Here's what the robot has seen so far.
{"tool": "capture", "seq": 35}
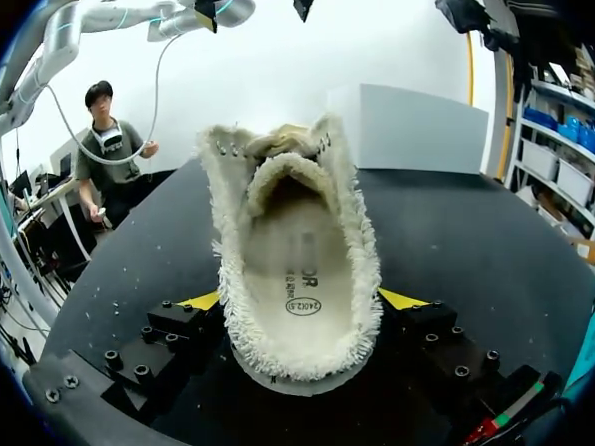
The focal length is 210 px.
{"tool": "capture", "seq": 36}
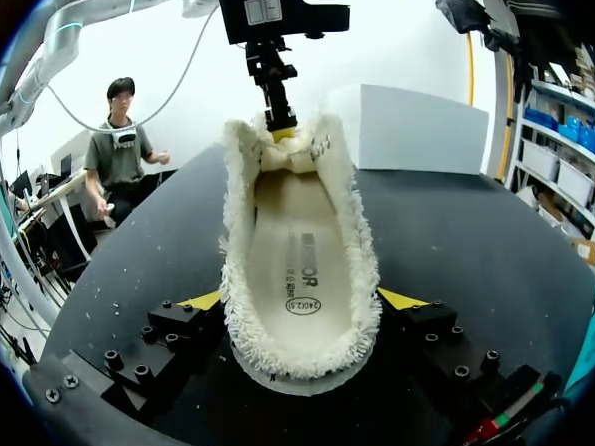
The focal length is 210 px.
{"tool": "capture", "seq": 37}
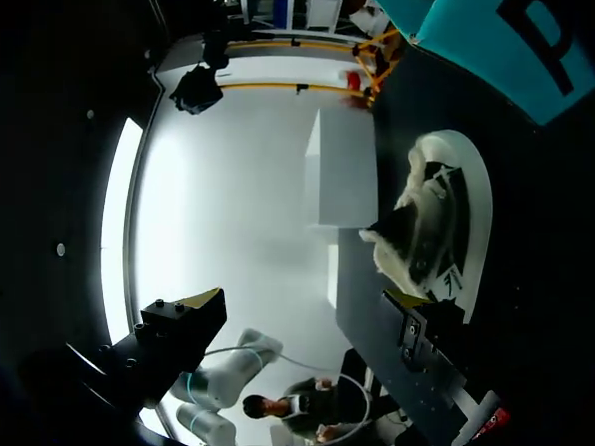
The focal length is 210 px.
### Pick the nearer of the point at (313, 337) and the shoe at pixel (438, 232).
the shoe at pixel (438, 232)

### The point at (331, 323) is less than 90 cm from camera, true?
nope

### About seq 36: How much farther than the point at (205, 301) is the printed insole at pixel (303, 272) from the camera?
3.0 cm

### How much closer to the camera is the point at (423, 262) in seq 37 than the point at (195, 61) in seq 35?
85.4 cm

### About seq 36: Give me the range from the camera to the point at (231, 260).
9.4 cm

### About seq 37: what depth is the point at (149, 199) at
164.0 cm

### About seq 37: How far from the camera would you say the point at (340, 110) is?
46.6 cm

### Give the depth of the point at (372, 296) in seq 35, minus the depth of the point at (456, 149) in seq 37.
-8.9 cm

